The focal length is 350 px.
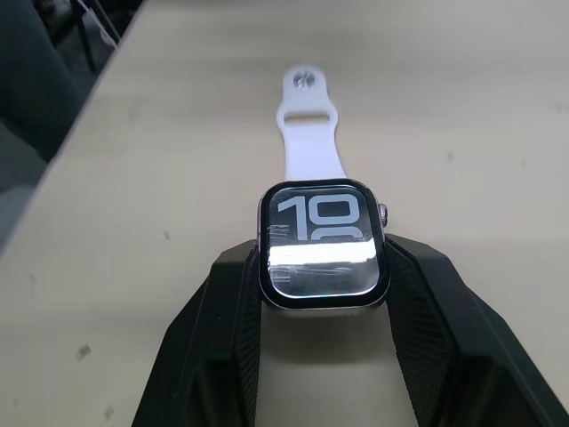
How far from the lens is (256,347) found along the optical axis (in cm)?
7.8

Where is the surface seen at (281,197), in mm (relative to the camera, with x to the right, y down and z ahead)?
(0, -4, 101)

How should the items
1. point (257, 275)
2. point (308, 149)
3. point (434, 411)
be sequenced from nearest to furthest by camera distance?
point (434, 411)
point (257, 275)
point (308, 149)

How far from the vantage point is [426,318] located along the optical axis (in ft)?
0.22

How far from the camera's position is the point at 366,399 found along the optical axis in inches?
3.31

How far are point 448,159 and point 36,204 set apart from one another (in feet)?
0.53

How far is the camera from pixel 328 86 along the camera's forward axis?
0.542 feet

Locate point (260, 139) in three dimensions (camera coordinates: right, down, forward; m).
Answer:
(-0.009, -0.030, 0.146)

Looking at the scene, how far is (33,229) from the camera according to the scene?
0.12m

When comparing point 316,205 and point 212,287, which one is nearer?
point 212,287

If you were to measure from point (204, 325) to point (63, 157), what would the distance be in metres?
0.12

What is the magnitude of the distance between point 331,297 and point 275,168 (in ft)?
0.22

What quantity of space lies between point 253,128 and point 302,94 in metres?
0.03

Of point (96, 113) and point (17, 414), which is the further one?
point (96, 113)

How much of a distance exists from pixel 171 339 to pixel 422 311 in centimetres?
4.8

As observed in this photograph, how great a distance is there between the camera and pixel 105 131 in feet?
0.51

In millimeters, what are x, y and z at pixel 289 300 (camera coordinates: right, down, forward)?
(2, 21, 83)

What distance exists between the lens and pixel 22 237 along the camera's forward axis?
12.3 cm

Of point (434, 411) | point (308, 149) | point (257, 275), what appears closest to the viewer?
point (434, 411)

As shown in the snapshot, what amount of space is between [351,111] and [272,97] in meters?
0.04

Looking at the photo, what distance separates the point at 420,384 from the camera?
7.0cm

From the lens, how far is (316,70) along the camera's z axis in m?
0.17

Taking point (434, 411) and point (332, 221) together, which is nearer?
point (434, 411)
